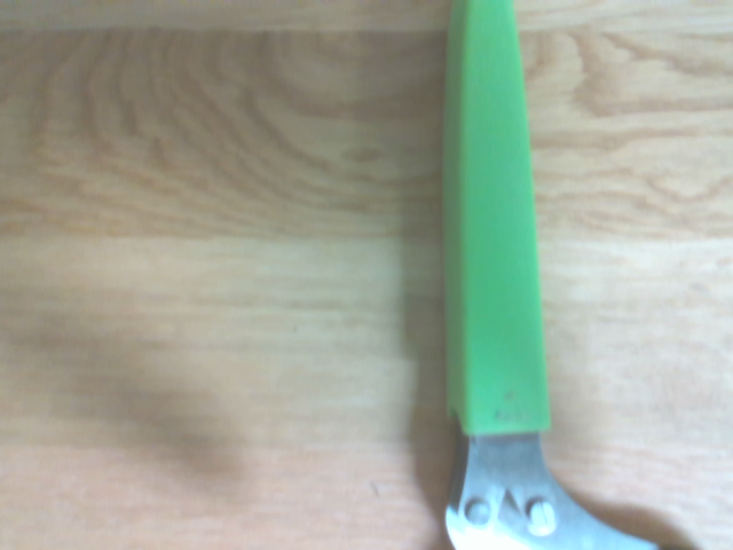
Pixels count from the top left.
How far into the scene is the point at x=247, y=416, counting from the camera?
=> 0.169 metres
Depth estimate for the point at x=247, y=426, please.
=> 0.169 metres
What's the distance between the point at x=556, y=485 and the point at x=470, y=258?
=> 0.057 metres
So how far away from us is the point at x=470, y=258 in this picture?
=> 0.148 metres
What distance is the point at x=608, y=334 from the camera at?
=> 0.171 metres
